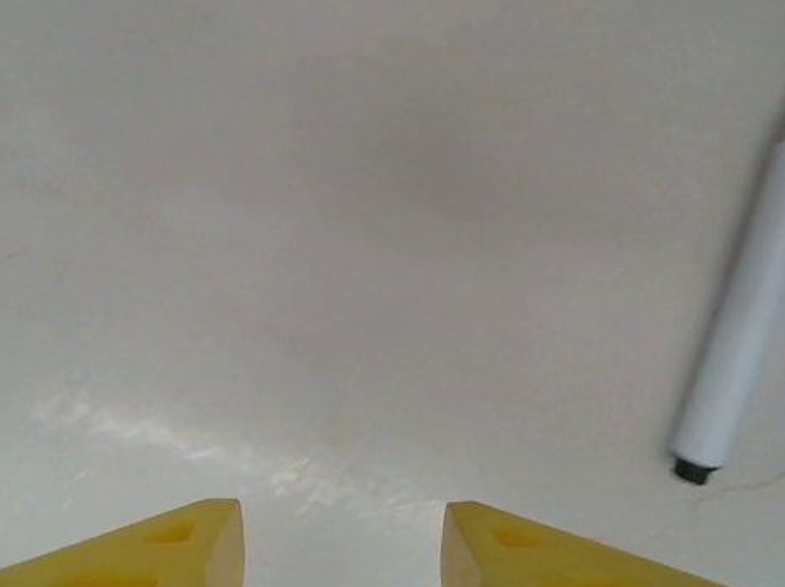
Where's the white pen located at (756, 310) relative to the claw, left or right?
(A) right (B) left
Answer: A
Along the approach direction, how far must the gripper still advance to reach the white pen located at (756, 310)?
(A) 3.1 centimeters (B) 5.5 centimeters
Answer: B
